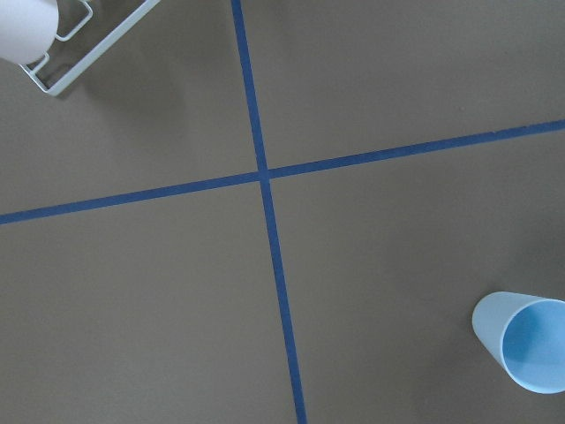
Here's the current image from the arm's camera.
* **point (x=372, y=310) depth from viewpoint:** 0.416 metres.
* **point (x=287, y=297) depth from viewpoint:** 0.420 metres.
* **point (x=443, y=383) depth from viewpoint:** 0.413 metres.
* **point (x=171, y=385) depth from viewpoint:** 0.426 metres.
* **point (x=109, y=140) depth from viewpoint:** 0.428 metres.
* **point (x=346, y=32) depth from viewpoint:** 0.415 metres.
